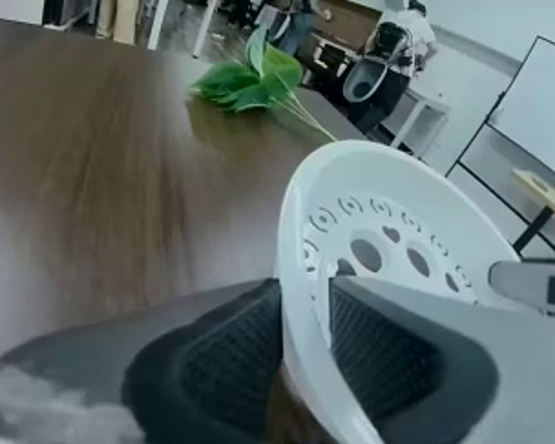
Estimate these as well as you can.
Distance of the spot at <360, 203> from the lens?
approximately 0.17 m
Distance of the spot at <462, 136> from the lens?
approximately 2.26 m
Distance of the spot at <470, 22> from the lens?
approximately 1.85 m
